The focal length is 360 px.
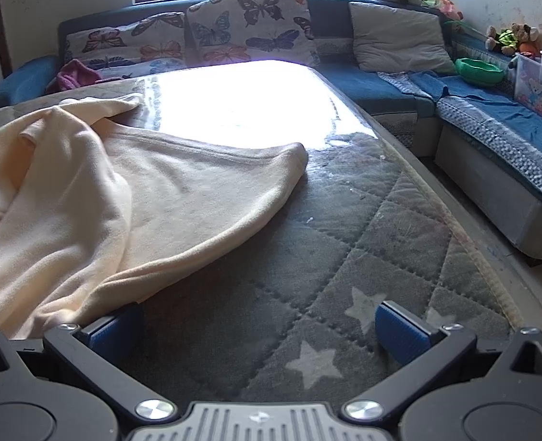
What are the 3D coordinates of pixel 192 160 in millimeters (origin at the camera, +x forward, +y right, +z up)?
(260, -58, 44)

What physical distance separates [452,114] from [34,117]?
1.442m

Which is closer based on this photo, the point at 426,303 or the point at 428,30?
the point at 426,303

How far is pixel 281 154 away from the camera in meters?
0.241

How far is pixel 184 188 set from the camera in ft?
0.755

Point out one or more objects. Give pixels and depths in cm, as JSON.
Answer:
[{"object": "blue corner sofa", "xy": [499, 136], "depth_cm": 108.3}, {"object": "garment", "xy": [105, 194], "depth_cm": 18.8}]

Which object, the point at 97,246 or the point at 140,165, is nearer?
the point at 97,246

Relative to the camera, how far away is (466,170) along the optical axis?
128.7 cm

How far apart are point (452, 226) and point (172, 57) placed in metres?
1.587

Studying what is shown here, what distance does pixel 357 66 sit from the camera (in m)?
1.658

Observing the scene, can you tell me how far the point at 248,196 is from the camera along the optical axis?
0.715 feet

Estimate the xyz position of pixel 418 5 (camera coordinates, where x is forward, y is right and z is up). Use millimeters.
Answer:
(1741, 904, 1294)

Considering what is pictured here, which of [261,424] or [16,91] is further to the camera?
[16,91]

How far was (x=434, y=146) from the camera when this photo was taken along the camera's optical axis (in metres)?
1.457

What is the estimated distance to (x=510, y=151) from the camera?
3.397ft

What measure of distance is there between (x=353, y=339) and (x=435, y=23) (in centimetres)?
214.4

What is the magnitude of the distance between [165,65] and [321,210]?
4.770 feet

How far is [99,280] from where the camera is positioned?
14.7 cm
